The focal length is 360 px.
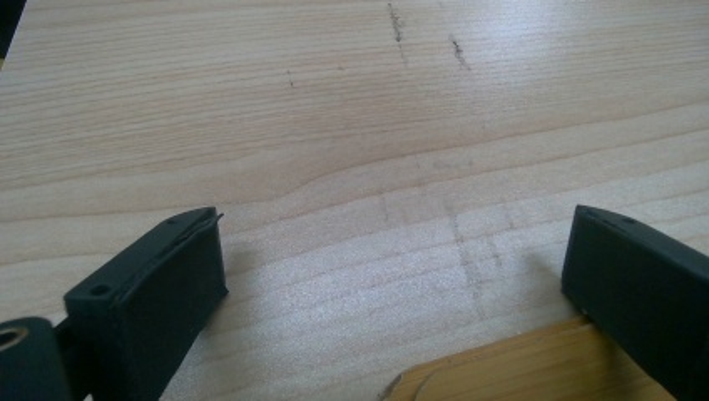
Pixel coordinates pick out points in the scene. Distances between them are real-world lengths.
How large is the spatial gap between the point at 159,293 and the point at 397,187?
69 millimetres

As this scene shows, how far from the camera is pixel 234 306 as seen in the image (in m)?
0.095

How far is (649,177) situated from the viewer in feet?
0.365

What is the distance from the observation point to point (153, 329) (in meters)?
0.062

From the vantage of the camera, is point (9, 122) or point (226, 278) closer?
point (226, 278)

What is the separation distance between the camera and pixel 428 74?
0.132m

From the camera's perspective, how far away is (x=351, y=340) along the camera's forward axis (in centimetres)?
9.1

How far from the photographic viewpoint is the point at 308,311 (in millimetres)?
94

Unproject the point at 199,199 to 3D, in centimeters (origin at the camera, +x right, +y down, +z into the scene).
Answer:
(-4.7, 0.0, 10.9)

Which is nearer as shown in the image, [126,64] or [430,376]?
[430,376]

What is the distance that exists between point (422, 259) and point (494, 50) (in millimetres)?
89

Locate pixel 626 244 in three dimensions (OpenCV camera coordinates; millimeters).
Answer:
(52, 9, 69)

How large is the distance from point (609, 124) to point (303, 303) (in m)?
0.115

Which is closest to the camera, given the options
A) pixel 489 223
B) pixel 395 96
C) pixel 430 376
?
pixel 430 376

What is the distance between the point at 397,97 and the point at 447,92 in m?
0.018

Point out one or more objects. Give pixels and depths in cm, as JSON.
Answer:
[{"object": "bare table", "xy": [335, 126], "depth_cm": 12.1}]

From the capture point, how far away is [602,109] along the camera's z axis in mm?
124

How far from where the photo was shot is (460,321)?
9.3cm
